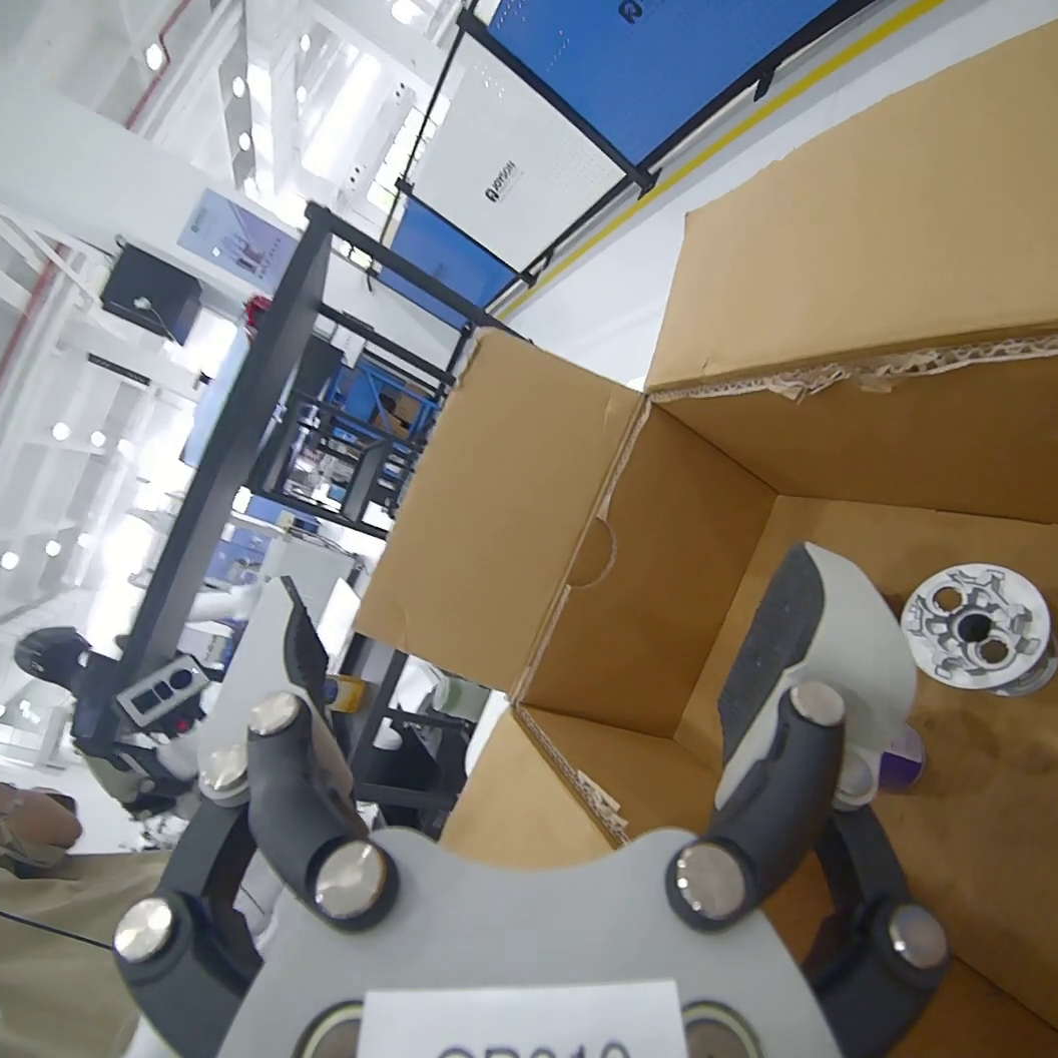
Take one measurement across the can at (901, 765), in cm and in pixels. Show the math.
Physical size ≈ 3.6 cm
Edge pixels: (888, 792), (918, 733)
Size in pixels = sqrt((918 - 888)^2 + (792 - 733)^2) = 66 px
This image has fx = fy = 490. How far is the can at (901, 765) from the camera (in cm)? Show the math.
Distance from the camera = focal length * physical size / size in pixels = 490 * 3.6 / 66 = 26.7 cm
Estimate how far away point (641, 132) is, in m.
2.294
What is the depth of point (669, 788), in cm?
28.5
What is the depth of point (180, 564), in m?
0.599
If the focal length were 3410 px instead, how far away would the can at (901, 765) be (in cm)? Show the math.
Distance from the camera = focal length * physical size / size in pixels = 3410 * 3.6 / 66 = 186.0 cm
